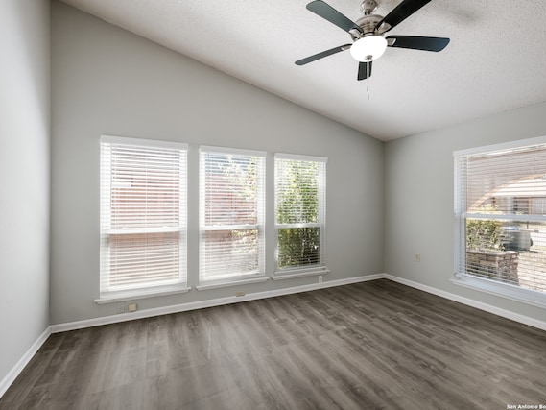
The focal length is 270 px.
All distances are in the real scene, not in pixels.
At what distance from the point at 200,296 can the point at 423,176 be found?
396 centimetres

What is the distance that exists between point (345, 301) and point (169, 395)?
8.72 feet

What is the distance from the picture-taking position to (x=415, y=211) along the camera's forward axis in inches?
177

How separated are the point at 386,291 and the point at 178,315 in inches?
125

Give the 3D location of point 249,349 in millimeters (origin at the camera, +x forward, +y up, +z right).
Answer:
(2644, -1429, -231)

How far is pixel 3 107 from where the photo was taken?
212cm

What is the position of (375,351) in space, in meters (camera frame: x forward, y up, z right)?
(2.56, -1.43, 1.00)

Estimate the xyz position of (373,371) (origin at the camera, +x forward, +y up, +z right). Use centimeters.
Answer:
(227, -143, 87)

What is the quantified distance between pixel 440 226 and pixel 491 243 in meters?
0.69

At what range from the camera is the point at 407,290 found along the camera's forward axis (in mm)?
4359

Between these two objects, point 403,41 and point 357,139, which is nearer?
point 403,41

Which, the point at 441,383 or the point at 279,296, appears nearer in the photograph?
the point at 441,383

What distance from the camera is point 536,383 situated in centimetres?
206

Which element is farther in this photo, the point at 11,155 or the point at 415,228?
the point at 415,228

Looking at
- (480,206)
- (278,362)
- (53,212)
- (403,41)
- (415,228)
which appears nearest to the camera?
(403,41)

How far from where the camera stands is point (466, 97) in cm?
317

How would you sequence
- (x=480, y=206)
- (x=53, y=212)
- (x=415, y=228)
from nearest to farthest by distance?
(x=53, y=212) → (x=480, y=206) → (x=415, y=228)

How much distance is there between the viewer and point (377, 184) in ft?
16.7

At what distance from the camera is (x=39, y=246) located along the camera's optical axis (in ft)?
9.05

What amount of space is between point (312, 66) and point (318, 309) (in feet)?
10.3

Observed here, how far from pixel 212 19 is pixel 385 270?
4845mm

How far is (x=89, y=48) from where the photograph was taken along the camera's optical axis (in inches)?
126

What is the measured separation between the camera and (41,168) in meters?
2.80
